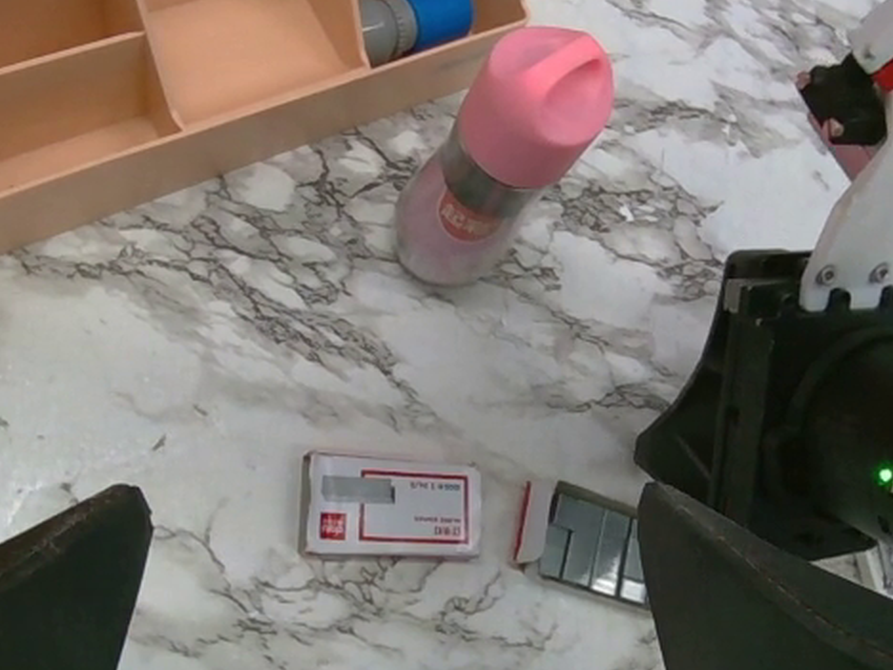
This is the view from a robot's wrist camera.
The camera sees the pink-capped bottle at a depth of 0.241 m.
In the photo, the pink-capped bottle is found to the right of the gripper.
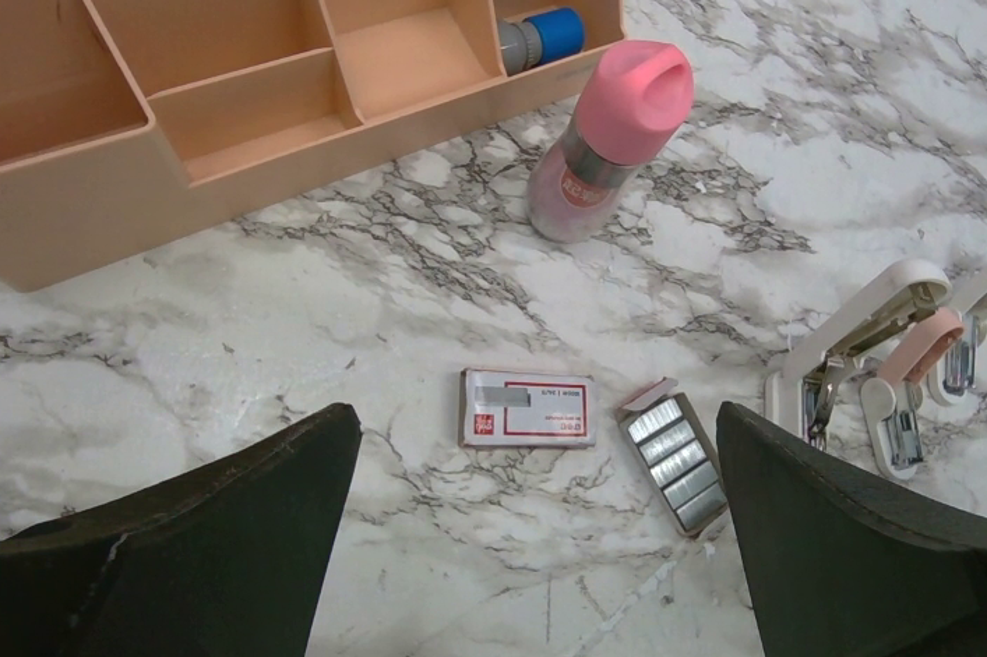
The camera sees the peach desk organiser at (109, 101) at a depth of 0.266 m.
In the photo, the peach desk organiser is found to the left of the gripper.
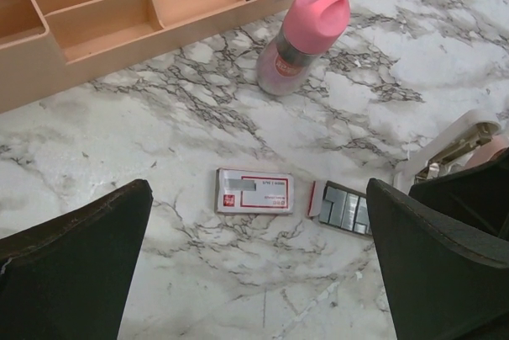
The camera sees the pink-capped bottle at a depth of 0.246 m.
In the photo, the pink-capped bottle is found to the right of the gripper.
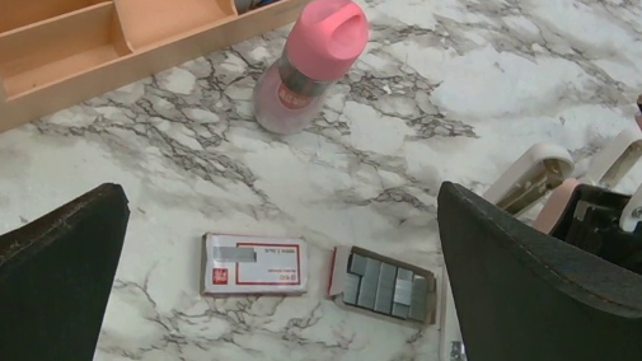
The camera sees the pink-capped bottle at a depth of 0.303 m.
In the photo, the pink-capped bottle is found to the right of the gripper.
